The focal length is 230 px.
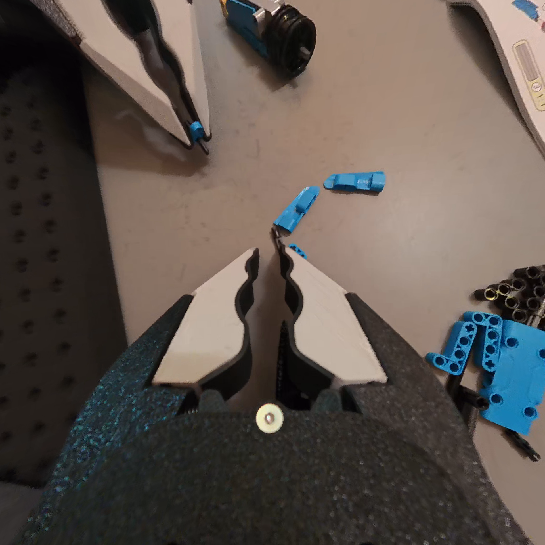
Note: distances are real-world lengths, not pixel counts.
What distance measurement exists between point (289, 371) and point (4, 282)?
8.17 inches

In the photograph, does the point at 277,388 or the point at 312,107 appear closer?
the point at 277,388

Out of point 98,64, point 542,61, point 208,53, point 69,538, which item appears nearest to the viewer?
point 69,538

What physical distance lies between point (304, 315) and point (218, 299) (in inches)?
1.36

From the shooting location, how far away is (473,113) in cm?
15.5

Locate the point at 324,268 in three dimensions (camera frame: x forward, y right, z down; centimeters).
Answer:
(15.4, 3.5, -0.3)

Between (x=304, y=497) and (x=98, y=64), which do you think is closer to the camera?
(x=304, y=497)

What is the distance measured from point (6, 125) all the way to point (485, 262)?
356 mm

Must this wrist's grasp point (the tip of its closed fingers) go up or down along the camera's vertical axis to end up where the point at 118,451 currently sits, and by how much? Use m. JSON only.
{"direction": "down", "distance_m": 0.052}

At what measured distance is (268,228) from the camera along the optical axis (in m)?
0.162

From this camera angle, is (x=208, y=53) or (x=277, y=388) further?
(x=208, y=53)

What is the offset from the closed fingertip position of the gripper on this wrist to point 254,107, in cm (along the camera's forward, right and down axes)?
(2.5, -1.3, -11.3)

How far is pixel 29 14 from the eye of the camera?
179 mm

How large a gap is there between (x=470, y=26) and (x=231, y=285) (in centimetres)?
25.1

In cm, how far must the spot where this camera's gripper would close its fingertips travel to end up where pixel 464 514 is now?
13.1

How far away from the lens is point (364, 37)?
17.4 cm

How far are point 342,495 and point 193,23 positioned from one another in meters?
0.211

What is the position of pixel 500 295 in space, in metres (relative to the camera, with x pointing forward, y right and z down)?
(0.133, 0.132, 0.013)

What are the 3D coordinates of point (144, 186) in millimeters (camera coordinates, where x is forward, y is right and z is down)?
(179, -100, -67)

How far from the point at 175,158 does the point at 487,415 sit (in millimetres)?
260

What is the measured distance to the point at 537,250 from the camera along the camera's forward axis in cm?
13.9

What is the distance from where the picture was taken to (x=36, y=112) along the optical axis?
17.6 centimetres

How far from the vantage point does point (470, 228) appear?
0.146 m

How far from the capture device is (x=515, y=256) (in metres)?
0.140

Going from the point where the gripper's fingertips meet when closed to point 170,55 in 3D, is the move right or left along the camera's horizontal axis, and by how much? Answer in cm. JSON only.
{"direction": "left", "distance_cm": 5.9}

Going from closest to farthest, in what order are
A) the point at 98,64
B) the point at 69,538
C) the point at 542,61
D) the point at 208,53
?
the point at 69,538, the point at 98,64, the point at 542,61, the point at 208,53

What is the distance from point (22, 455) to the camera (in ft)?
0.452
